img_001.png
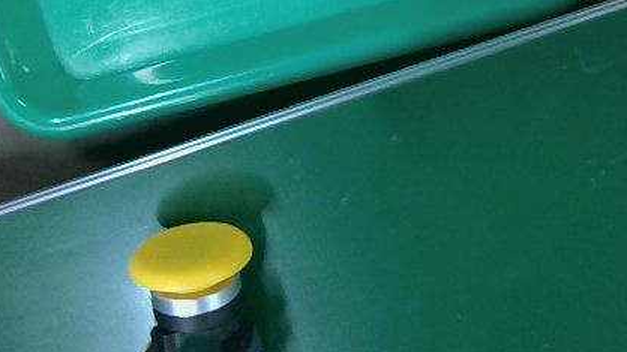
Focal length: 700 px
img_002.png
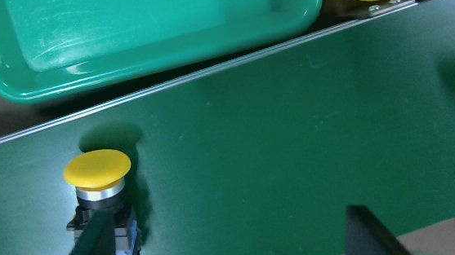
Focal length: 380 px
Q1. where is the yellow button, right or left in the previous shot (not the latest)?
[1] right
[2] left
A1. 2

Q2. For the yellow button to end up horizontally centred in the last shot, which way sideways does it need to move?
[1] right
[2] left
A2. 1

